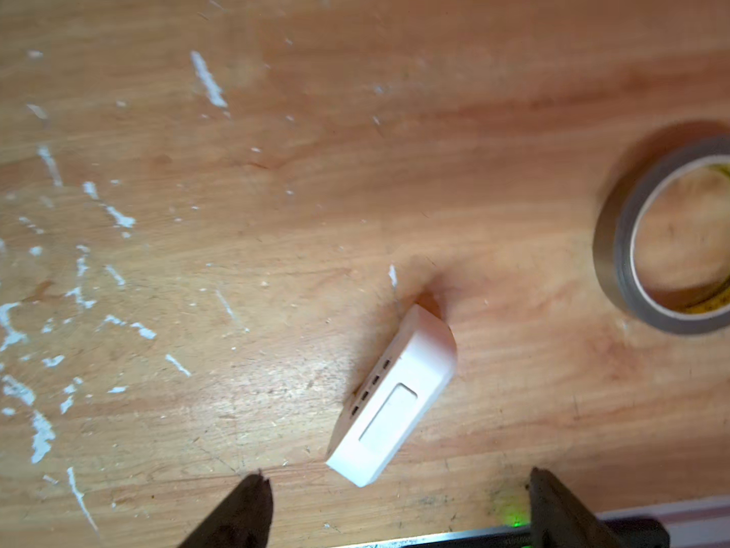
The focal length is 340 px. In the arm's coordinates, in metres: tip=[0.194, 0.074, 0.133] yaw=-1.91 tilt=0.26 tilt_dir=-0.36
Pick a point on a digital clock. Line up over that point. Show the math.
Digital clock: pixel (396, 389)
Spot straight below the gripper: (399, 377)
Offset right in the picture: about -0.001 m
Offset up in the picture: about -0.006 m
Picture right, in the arm's axes = (cos(yaw), sin(yaw)) = (cos(-1.91), sin(-1.91)) = (-0.333, -0.943)
Picture up, in the arm's axes = (-sin(yaw), cos(yaw)) = (0.943, -0.333)
Move = offset right * picture right + offset up * picture up = -0.001 * (-0.333, -0.943) + (-0.006) * (0.943, -0.333) = (-0.005, 0.003) m
New position = tip + move = (0.194, 0.074) + (-0.005, 0.003) = (0.189, 0.077) m
Length of the move = sqrt((-0.005)^2 + 0.003^2) = 0.006 m
Lined up before moving (within 0.02 m)? 0.006 < 0.02, so yes
